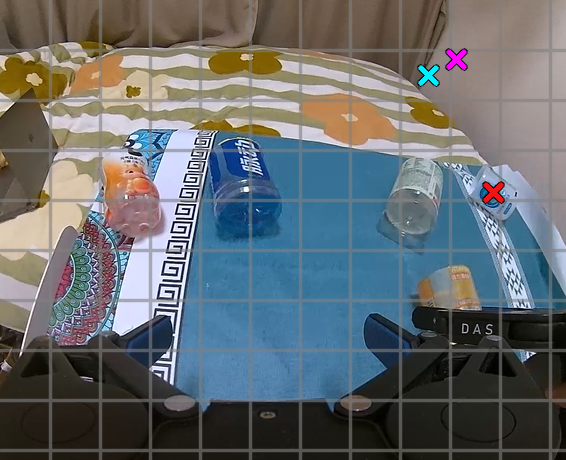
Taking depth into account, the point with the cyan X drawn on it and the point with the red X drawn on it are 1135 mm apart.
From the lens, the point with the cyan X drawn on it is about 1172 mm away.
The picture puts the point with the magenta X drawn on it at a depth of 959 mm.
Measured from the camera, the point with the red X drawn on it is 359 mm away.
